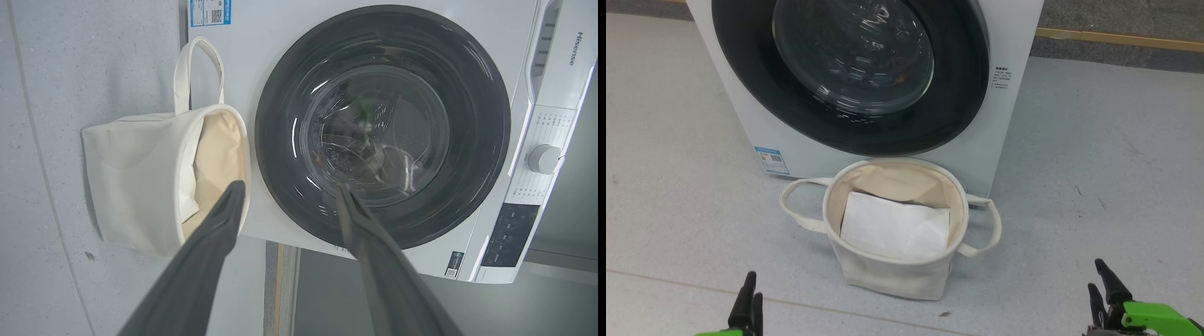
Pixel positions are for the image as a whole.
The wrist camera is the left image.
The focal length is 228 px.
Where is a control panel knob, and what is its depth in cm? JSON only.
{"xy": [544, 158], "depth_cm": 42.3}
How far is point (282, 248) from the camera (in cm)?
150.6
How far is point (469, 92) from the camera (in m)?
0.413
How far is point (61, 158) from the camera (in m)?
0.364
